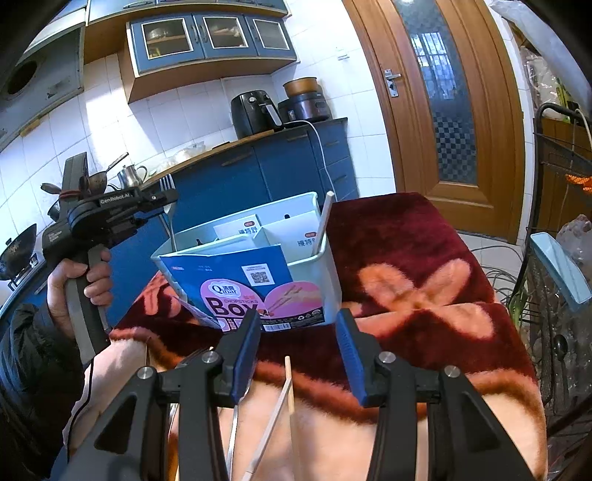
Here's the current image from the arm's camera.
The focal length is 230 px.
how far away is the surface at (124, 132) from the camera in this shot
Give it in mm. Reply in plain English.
Roughly 798 millimeters from the viewpoint.
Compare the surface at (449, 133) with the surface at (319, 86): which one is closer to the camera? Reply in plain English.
It looks like the surface at (449, 133) is nearer.
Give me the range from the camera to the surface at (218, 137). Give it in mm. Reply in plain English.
Estimated at 1215 millimeters.
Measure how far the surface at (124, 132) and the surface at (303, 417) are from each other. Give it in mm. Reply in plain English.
About 1364 millimeters.
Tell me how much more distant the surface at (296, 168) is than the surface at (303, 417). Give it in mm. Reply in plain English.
Close to 935 millimeters.
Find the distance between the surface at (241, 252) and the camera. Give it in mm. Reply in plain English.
Looks like 157 millimeters.
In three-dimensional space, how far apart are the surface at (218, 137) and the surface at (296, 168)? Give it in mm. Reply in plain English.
I'd say 592 millimeters.
